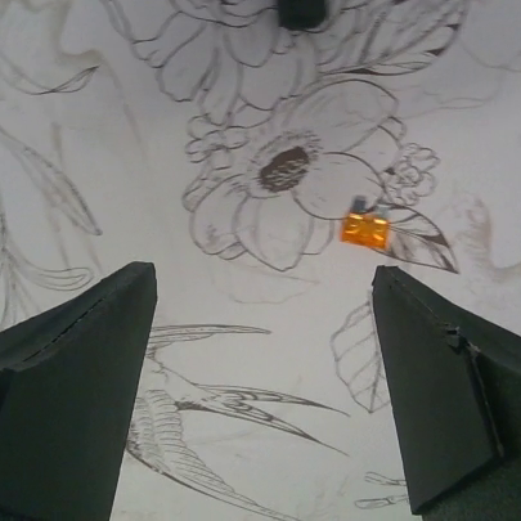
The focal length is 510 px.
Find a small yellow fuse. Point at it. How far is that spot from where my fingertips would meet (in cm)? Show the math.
Where the fingertips would meet: at (252, 276), depth ≈ 14.9 cm
Small yellow fuse: at (365, 228), depth ≈ 20.5 cm
Forward = object depth − fingertip depth = 20.5 − 14.9 = 5.6 cm
Right of the fingertips ≈ 4.4 cm
Down from the fingertips ≈ -1.3 cm
Distance = √(forward² + right² + down²) = √(5.6² + 4.4² + (-1.3)²) = 7.2 cm
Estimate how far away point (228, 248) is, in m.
0.218
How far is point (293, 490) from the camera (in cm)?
24.9
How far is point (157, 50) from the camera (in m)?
0.199
